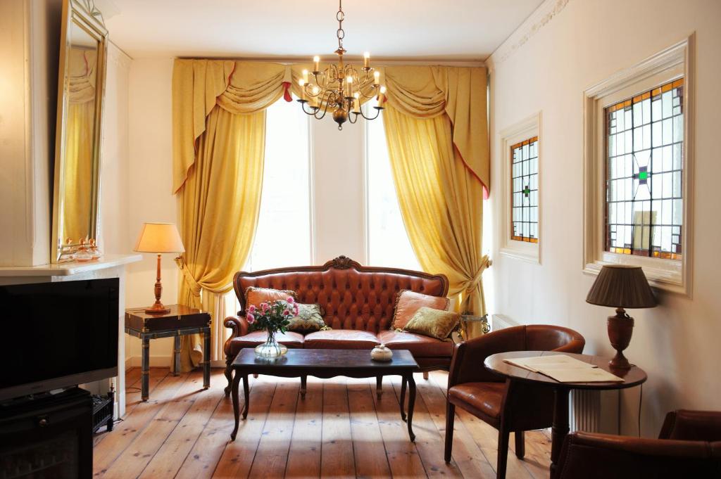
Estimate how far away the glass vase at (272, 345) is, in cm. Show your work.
Opposite edges: (254, 348), (287, 348)
Actual size ≈ 23.1 cm
Size in the image = 287 - 254 = 33 px
Focal length ≈ 590 px
Depth = focal length × actual size / size in the image = 590 × 23.1 / 33 = 413.0 cm
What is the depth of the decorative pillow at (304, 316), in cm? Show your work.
Opposite edges: (287, 326), (326, 326)
Actual size ≈ 35.3 cm
Size in the image = 326 - 287 = 39 px
Depth = focal length × actual size / size in the image = 590 × 35.3 / 39 = 534.0 cm
